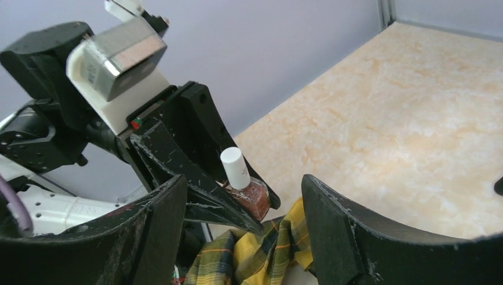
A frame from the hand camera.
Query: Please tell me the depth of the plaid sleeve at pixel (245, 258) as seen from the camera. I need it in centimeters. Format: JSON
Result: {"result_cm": 38.5}
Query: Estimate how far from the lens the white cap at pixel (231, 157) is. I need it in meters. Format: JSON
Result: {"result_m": 0.180}
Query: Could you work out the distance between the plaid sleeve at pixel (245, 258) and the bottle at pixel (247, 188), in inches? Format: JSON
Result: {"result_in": 9.1}
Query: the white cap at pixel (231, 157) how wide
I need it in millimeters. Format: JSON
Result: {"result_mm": 15}
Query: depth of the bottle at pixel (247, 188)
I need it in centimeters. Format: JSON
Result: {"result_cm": 19.8}
